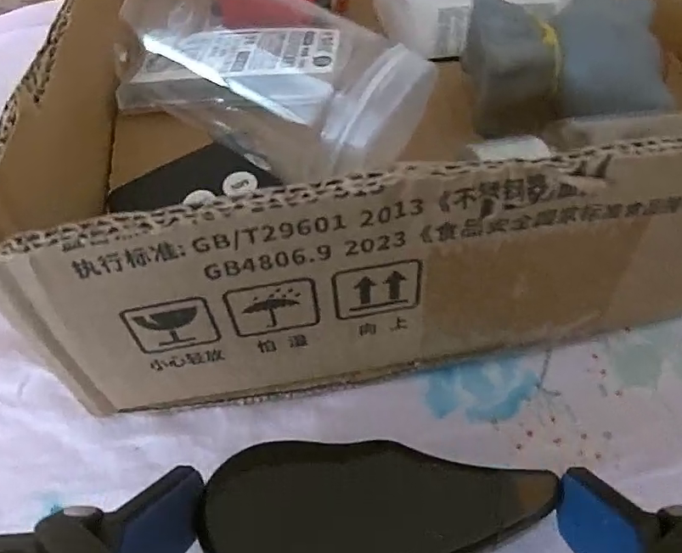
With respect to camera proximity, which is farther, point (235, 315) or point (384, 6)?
point (384, 6)

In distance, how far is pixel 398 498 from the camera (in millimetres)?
136

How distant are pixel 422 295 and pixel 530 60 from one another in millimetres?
92

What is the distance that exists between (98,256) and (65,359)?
0.040 m

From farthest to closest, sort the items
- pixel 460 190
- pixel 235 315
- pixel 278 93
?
pixel 278 93 > pixel 235 315 > pixel 460 190

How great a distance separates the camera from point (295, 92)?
0.162m

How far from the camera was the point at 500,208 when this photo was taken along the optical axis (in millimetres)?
127

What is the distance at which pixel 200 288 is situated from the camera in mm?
132

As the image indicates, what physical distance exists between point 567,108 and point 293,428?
134 mm

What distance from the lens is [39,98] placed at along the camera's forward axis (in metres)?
0.158

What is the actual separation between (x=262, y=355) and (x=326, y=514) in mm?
44

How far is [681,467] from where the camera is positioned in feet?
0.513

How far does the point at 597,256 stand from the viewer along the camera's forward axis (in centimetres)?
14.5

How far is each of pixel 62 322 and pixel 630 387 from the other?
15.7 centimetres

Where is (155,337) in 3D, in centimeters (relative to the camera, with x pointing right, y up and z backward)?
(-4.4, -1.4, -14.3)

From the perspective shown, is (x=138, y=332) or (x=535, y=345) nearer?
(x=138, y=332)

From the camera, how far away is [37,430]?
17.3 cm

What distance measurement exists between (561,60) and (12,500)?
218 mm

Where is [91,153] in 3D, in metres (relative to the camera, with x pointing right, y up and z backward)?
(-0.084, 0.042, -0.198)

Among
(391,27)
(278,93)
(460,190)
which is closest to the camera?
(460,190)

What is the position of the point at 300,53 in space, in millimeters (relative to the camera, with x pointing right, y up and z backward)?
(-12, 61, -165)

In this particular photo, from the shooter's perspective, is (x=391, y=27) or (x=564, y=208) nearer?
(x=564, y=208)

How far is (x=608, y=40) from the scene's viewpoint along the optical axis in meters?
0.190
